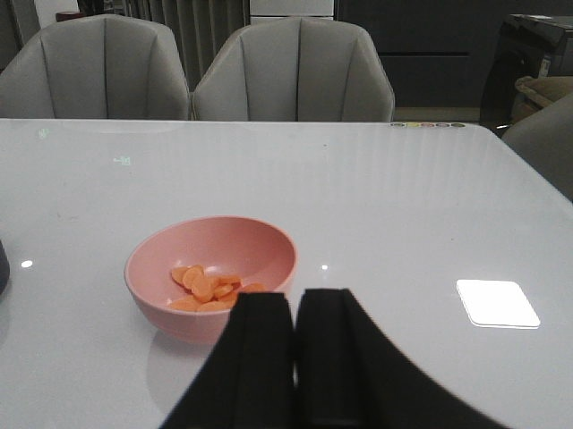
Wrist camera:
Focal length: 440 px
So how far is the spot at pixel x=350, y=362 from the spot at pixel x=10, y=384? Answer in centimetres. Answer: about 31.4 cm
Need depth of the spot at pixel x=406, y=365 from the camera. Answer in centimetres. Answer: about 8.5 cm
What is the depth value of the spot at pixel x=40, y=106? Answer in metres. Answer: about 1.060 m
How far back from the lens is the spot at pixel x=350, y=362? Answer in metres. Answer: about 0.094 m
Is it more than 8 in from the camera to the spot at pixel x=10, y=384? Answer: yes
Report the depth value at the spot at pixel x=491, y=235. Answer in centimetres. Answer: about 47.1 cm
